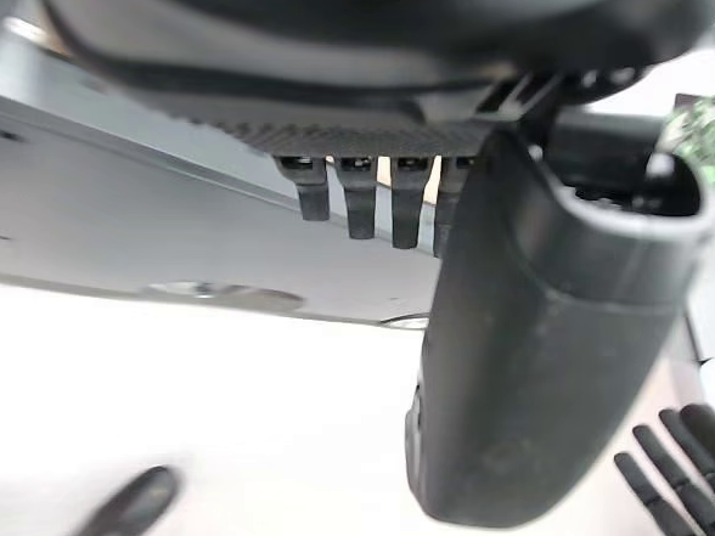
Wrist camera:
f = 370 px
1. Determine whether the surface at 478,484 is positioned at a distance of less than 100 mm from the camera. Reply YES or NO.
YES.
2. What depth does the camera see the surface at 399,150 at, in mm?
77 mm.
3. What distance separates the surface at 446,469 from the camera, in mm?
73 mm.
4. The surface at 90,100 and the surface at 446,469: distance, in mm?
213 mm.
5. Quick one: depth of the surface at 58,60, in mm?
177 mm.
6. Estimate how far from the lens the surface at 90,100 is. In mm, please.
179 mm.
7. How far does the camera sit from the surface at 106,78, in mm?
54 mm.
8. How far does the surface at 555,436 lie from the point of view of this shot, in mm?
60 mm.
